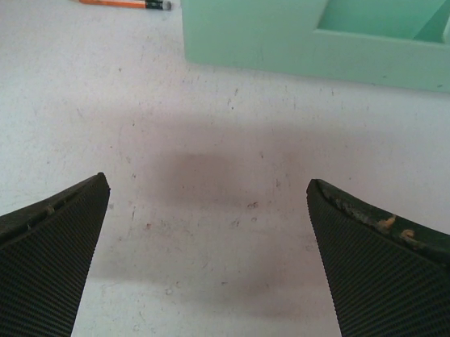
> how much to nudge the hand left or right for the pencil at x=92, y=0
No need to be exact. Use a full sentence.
For the fingers to line up with the pencil at x=92, y=0, the hand should shift 10 centimeters to the left.
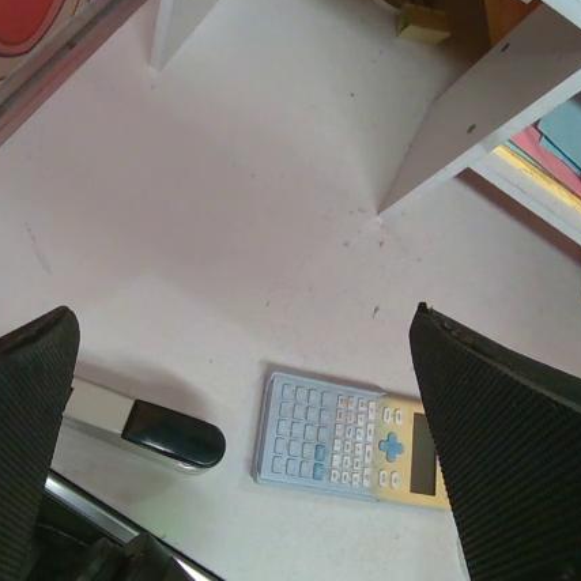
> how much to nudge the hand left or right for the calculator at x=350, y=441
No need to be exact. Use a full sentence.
For the fingers to line up with the calculator at x=350, y=441, the hand should shift 8 centimeters to the right.
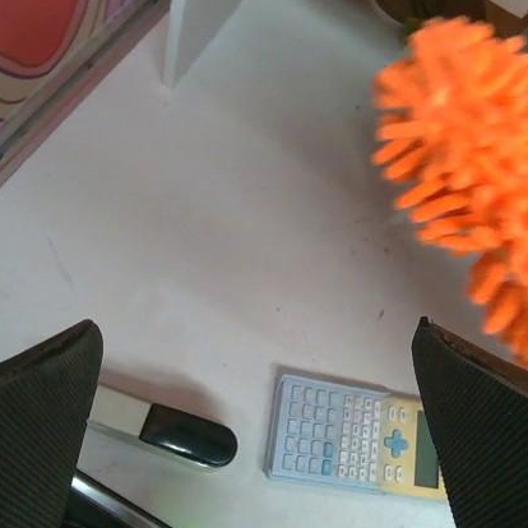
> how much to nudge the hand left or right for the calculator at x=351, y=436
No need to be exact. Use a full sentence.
For the fingers to line up with the calculator at x=351, y=436, the hand should shift 7 centimeters to the right.
